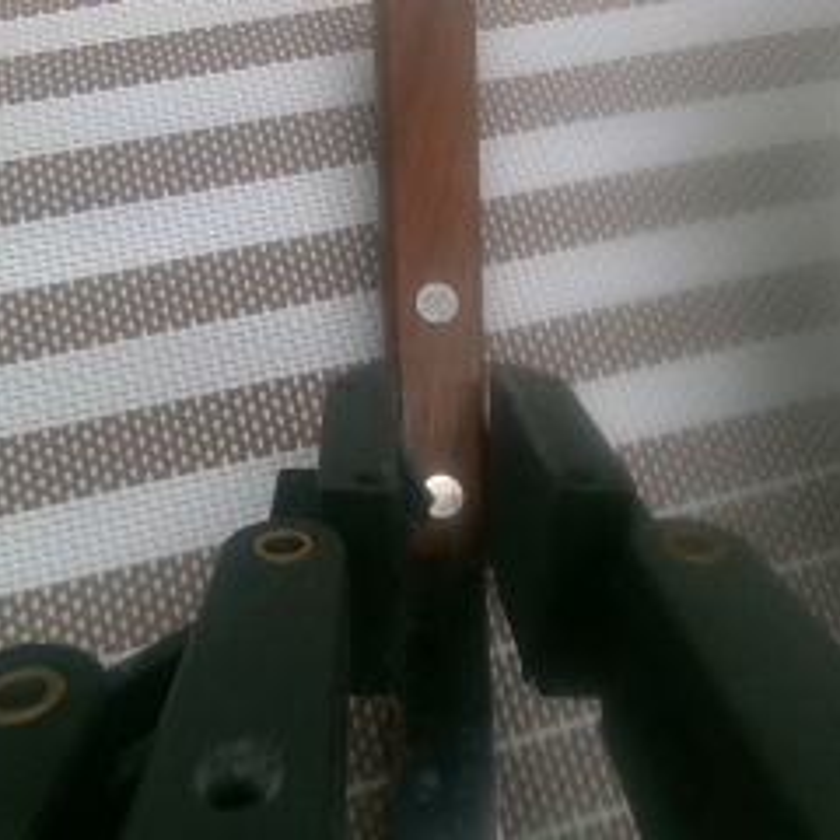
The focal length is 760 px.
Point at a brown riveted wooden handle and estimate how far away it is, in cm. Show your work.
Location: (439, 386)
Opposite edges: (385, 284), (479, 282)
Span in pixels = √((479 − 385)² + (284 − 282)²) = 94 px
Actual span ≈ 1.3 cm
Distance from the camera = focal length × actual span ÷ span in pixels = 760 × 1.3 ÷ 94 = 10.5 cm
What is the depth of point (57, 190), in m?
0.123
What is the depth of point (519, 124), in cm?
13.3
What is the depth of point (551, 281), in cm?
12.6
